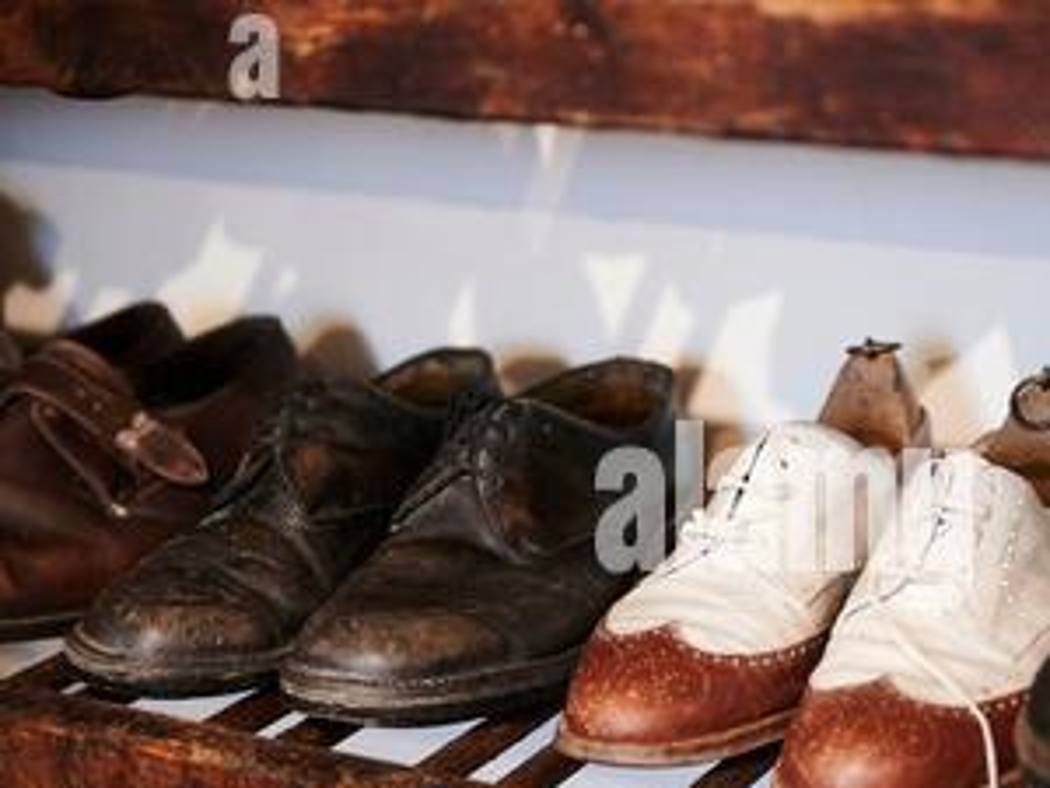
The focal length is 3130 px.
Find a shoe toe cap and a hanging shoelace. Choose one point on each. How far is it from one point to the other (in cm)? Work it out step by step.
Shoe toe cap: at (677, 688), depth ≈ 133.1 cm
Hanging shoelace: at (992, 775), depth ≈ 128.3 cm
Offset across the image ≈ 13.5 cm
Depth offset = 133.1 - 128.3 = 4.8 cm
Distance = √(offset across the image² + depth offset²) = √(13.5² + 4.8²) = 14.3 cm
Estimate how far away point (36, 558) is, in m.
1.494
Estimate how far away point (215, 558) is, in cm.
144.1
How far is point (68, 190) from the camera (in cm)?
177.7
